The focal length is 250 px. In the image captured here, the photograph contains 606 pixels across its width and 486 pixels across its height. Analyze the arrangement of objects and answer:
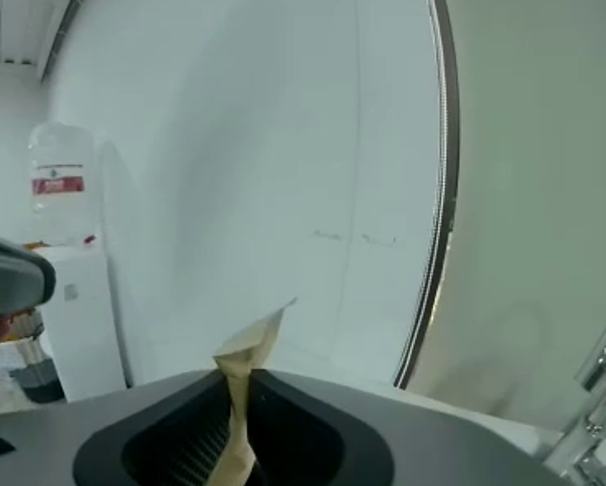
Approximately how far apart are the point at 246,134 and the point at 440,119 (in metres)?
0.289

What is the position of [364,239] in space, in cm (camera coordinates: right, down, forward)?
(8.0, -0.4, 32.5)

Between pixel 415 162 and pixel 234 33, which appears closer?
pixel 415 162

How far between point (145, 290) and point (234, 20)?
2.392 ft

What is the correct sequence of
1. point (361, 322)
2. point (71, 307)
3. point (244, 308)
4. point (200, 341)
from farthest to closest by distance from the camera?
1. point (71, 307)
2. point (200, 341)
3. point (244, 308)
4. point (361, 322)

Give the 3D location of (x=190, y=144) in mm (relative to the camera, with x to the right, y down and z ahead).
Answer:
(-231, -212, 466)

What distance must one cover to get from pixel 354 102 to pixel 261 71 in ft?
0.580

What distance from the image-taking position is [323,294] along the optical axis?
1.192 ft

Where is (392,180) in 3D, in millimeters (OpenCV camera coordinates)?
(110, -75, 300)

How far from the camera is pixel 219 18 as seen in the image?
382 millimetres

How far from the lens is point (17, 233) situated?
1.699 m

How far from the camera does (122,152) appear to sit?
0.627m

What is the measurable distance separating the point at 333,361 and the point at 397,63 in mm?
417

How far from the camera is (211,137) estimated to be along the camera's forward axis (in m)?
0.432

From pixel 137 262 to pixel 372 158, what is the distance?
0.700 meters

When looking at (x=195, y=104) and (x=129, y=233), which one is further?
(x=129, y=233)

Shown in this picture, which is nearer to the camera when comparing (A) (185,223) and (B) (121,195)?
(A) (185,223)

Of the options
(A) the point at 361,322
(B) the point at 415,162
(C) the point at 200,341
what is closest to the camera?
(B) the point at 415,162

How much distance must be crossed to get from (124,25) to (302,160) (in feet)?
3.112

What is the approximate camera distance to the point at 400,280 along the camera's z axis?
0.310 meters

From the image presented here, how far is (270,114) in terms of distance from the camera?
365 millimetres

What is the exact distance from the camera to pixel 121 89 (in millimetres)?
610

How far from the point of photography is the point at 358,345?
34.6 cm
